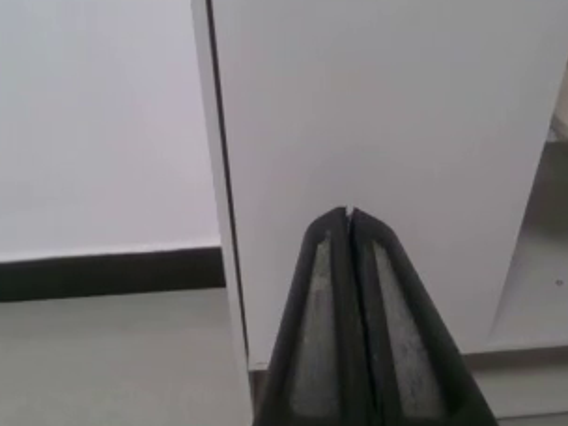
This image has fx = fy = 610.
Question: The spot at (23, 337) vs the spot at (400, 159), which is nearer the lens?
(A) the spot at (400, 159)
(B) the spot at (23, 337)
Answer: A

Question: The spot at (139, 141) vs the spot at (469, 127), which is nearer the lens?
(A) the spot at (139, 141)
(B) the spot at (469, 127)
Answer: B

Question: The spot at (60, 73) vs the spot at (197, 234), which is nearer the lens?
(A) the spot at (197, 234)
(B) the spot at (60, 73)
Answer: B

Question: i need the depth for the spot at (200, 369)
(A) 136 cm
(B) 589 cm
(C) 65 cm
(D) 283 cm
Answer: C

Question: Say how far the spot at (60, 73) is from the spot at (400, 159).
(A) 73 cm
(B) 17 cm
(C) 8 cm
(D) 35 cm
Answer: D

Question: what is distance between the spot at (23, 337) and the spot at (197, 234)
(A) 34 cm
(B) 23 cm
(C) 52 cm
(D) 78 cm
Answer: B

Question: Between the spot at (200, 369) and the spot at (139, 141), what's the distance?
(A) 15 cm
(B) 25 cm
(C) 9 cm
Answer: B

